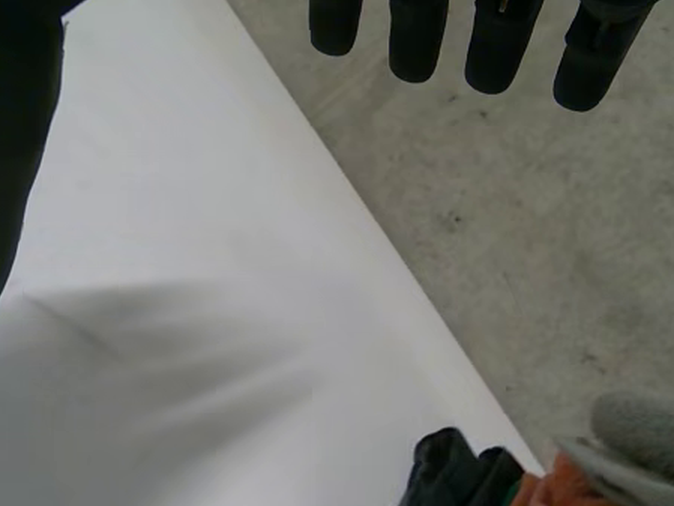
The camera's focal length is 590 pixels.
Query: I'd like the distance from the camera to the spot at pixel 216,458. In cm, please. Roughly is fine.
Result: approx. 24 centimetres
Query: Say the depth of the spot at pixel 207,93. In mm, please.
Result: approx. 495 millimetres
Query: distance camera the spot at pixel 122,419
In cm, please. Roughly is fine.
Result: approx. 21 centimetres
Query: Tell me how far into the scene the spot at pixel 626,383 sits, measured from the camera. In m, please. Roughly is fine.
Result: approx. 0.61 metres
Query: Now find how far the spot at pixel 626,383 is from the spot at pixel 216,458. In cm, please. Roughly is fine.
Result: approx. 51 centimetres
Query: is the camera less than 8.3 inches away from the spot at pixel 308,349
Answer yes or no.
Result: no
